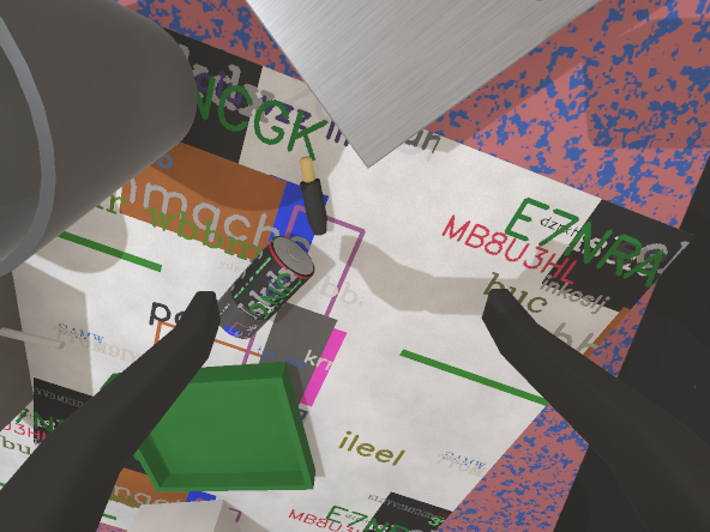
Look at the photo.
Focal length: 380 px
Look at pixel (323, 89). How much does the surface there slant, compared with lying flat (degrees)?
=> 0 deg
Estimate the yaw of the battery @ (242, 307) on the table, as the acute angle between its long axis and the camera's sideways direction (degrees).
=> 48 deg
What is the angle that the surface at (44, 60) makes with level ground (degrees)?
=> 83 deg
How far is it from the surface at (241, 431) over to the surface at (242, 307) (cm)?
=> 12cm
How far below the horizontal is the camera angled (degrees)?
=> 62 deg
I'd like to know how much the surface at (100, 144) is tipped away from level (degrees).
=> 83 deg
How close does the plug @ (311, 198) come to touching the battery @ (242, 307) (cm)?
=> 1cm
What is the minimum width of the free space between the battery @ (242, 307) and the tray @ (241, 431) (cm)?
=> 3cm
